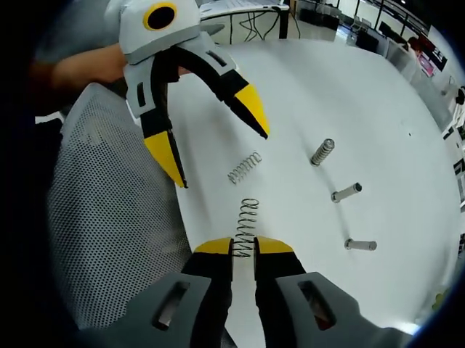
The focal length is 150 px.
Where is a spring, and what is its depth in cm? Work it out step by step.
Location: (240, 172)
Edges: (230, 181), (258, 154)
Size in the image = √((258 - 230)² + (181 - 154)²) = 39 px
Real size ≈ 5.5 cm
Depth = focal length · real size / size in the image = 150 · 5.5 / 39 = 21.2 cm
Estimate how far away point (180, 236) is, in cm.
20.3
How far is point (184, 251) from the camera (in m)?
0.195
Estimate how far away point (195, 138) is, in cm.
23.8
